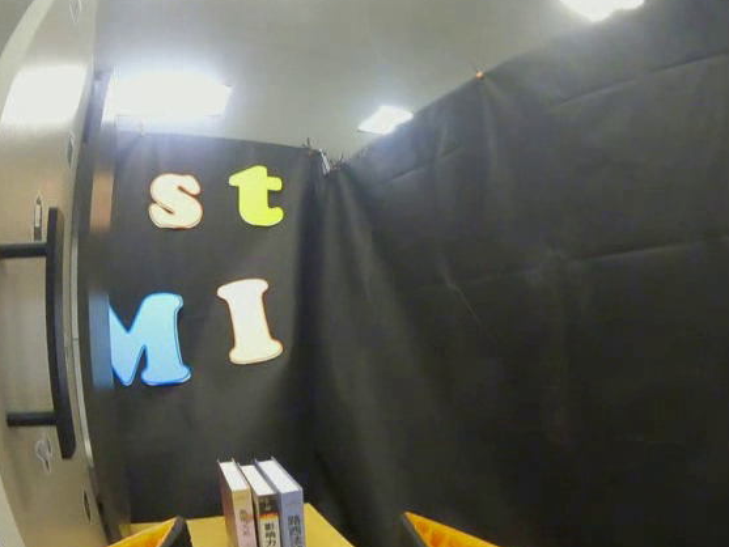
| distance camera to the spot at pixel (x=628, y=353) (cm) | 62 |
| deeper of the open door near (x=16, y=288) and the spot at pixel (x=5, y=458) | open door near (x=16, y=288) |
